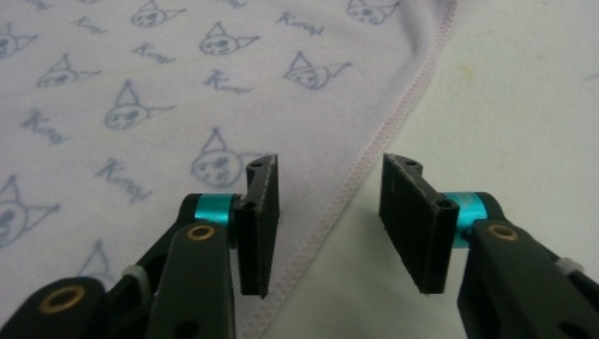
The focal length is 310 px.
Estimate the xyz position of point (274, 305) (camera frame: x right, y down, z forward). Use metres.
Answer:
(-0.008, 0.043, 0.097)

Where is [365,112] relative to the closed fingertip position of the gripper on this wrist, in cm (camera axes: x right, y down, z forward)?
(2.0, -3.1, 2.1)

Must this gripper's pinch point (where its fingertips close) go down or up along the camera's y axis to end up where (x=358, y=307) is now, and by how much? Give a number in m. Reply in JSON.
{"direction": "down", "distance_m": 0.036}

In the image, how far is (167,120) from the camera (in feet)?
0.434

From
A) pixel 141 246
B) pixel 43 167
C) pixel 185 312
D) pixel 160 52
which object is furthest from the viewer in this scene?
pixel 160 52

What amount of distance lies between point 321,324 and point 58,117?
144 millimetres

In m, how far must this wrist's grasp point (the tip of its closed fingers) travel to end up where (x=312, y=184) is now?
0.005

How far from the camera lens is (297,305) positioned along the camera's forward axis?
9.5cm

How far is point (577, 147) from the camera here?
0.391 feet

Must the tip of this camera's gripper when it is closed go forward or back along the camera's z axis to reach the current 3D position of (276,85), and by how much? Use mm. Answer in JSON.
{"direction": "forward", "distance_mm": 33}

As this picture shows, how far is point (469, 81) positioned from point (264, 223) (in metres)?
0.122

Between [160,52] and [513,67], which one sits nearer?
[513,67]

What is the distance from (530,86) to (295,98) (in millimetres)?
105

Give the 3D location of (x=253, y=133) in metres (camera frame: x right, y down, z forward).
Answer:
(-0.018, -0.014, 0.121)

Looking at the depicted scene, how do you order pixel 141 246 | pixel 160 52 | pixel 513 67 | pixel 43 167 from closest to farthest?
pixel 141 246 → pixel 43 167 → pixel 513 67 → pixel 160 52

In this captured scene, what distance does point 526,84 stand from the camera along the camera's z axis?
13.7 centimetres

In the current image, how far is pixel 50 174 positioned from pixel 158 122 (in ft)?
0.145

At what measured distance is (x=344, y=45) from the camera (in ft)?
0.515

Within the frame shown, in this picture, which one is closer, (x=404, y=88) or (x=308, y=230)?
(x=308, y=230)

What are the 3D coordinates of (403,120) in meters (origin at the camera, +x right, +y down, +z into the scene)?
(0.044, -0.021, 0.130)

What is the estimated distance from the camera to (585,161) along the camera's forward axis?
0.116 metres

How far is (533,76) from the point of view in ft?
0.457

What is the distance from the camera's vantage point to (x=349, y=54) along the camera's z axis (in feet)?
0.503

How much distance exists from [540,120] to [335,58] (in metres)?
0.093

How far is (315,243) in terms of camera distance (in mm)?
106

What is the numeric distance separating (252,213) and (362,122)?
7.9 cm

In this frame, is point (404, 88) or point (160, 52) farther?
point (160, 52)
